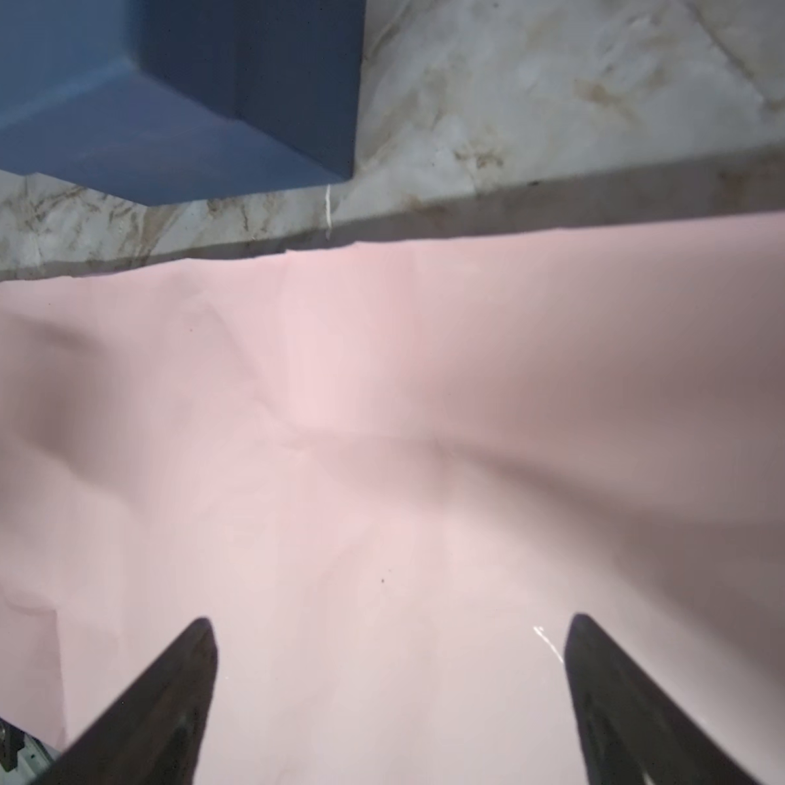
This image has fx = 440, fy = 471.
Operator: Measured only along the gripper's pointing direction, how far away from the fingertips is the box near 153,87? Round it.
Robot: Roughly 0.05 m
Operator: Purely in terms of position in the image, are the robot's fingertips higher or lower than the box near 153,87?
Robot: Lower
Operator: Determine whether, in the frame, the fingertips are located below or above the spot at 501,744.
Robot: Above
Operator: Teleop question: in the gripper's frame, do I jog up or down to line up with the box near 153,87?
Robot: Up
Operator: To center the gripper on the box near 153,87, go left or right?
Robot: Left
